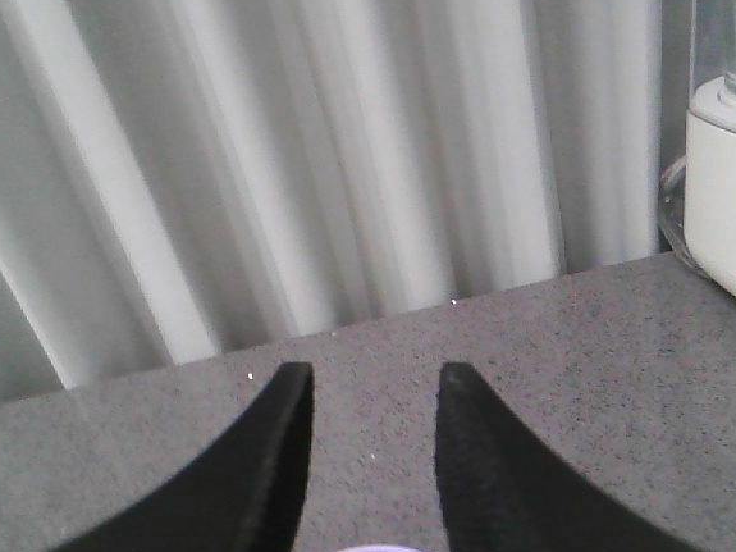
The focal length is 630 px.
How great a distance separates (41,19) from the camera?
0.529 meters

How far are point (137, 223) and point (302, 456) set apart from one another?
56.3 cm

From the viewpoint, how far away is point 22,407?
71.6 centimetres

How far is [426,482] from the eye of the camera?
470 mm

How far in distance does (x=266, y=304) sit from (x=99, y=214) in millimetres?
193

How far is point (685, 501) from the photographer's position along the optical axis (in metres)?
0.410

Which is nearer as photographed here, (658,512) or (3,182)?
(658,512)

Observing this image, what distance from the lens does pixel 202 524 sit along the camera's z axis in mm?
68

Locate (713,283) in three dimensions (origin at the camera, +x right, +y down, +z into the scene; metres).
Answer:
(0.323, 0.007, 0.593)

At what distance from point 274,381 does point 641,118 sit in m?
0.581

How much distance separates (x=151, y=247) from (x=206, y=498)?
0.595 meters

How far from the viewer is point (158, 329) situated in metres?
0.713

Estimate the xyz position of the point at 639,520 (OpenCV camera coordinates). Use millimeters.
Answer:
(30, 27, 71)

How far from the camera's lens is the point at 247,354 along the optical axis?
0.695 meters

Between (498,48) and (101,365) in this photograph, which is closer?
(498,48)

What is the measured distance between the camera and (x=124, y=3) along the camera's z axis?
0.534 metres

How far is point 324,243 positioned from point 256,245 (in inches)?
2.83

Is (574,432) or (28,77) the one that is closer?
(574,432)

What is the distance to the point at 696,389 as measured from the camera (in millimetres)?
487

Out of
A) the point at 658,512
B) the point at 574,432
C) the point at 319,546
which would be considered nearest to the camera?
the point at 658,512

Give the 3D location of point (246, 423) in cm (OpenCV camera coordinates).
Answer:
(-1.7, 2.1, 9.3)

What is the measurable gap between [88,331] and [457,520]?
66.6 centimetres

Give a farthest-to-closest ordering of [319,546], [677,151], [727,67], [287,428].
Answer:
[677,151], [727,67], [319,546], [287,428]
